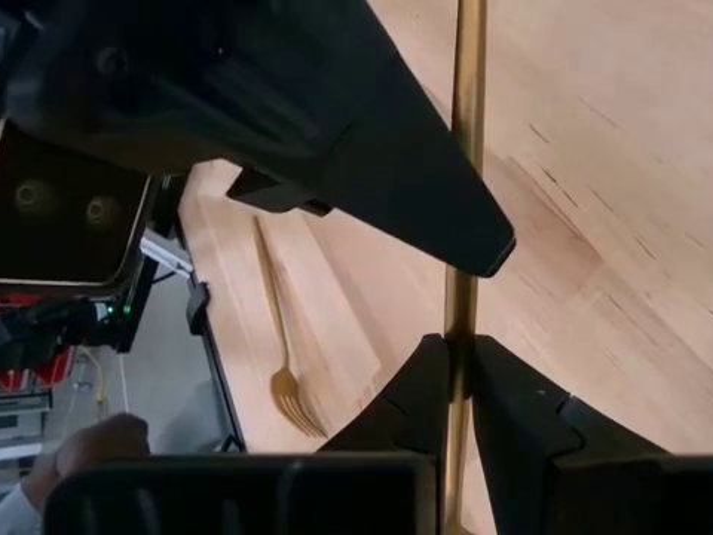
up/down move to align with the fork (tool frame) (mm; use signs: + is up) = -153
the fork z distance from camera (mm) = 353
end effector lateral offset to the fork (mm; positive means right) = -110
